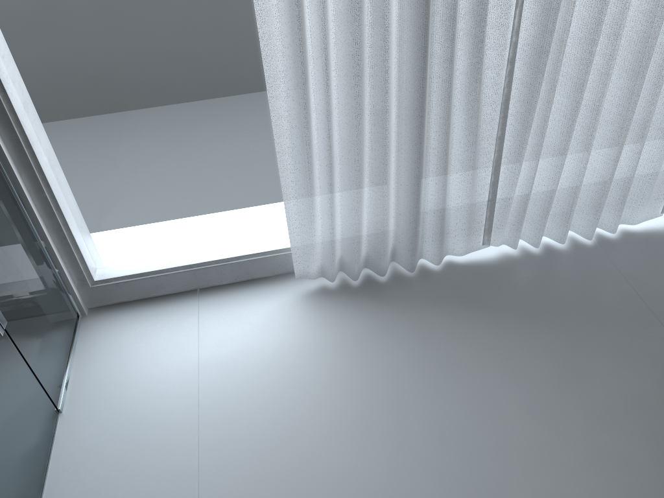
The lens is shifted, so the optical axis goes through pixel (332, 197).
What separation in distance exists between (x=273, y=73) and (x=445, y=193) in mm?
621

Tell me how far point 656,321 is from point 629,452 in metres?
0.43

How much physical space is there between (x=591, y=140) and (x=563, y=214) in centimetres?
28

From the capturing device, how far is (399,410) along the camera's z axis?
1450mm

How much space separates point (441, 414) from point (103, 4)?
1.27m

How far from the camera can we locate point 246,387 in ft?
5.02

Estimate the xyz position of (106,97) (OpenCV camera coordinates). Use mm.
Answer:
(-565, -251, 1433)

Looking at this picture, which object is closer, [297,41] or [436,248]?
[297,41]

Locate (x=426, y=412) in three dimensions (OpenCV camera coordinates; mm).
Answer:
(238, 539, 1442)

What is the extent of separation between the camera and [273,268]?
1.82 m

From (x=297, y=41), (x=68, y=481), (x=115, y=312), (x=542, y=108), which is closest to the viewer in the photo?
(x=297, y=41)

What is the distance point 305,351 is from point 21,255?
2.55 ft

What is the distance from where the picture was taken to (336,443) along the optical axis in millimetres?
1392

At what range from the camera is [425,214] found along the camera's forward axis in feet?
5.70

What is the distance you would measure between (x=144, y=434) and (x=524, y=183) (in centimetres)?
125

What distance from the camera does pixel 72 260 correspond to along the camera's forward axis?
65.0 inches

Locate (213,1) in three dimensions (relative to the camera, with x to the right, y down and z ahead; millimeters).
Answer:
(-276, -458, 1338)

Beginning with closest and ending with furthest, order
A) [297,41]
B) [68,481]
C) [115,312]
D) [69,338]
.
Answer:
[297,41]
[68,481]
[69,338]
[115,312]

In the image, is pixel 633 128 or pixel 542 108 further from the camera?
pixel 633 128

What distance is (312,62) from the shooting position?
54.0 inches

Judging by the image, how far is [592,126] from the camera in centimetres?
159

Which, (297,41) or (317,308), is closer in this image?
(297,41)

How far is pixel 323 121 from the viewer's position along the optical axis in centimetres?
144
